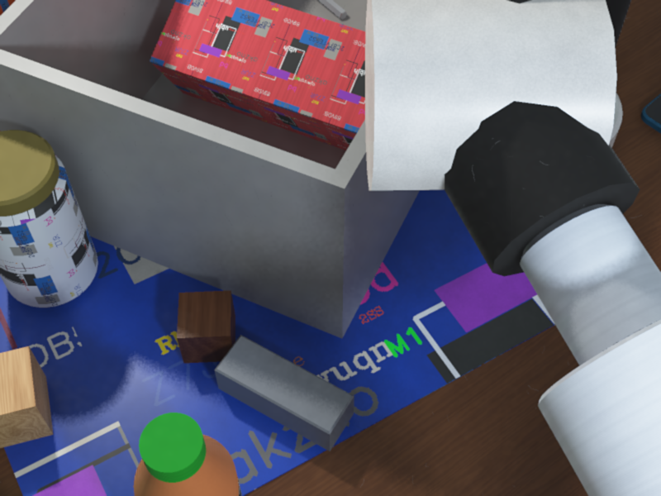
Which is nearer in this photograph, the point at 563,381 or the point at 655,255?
the point at 563,381

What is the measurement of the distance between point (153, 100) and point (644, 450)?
22.83 inches

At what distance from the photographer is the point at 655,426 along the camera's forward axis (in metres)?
0.287

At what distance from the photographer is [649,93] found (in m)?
0.786

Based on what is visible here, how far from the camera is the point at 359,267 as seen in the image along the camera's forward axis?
0.620 meters

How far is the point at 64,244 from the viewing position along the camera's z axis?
617 mm

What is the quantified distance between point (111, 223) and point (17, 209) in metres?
0.104

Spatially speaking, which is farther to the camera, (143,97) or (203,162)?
(143,97)

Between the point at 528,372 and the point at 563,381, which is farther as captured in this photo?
the point at 528,372

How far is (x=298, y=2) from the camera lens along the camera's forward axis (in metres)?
0.848

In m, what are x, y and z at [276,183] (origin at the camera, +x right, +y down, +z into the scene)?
(-0.032, -0.038, 0.535)

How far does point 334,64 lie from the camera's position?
2.233ft

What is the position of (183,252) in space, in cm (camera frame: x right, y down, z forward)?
(-10.5, 0.3, 65.5)

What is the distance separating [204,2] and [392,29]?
40.5cm

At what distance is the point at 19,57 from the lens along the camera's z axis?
1.870 feet

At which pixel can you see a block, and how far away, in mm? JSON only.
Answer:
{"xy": [285, 392], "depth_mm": 593}

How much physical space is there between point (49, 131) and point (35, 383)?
0.165 meters

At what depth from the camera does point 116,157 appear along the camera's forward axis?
59.3cm

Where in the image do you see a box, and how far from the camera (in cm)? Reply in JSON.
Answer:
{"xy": [268, 64], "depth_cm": 69.1}
